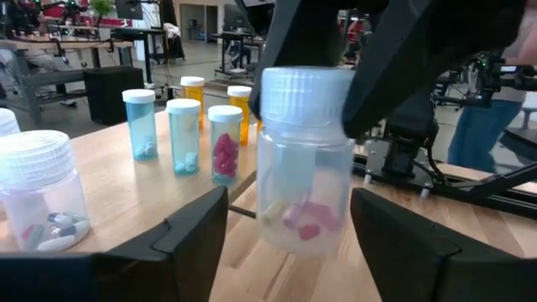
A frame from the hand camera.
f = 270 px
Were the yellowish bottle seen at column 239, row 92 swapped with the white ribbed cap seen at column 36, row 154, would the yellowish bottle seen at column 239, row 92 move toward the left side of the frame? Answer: yes
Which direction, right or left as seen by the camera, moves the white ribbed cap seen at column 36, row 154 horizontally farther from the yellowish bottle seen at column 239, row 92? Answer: left
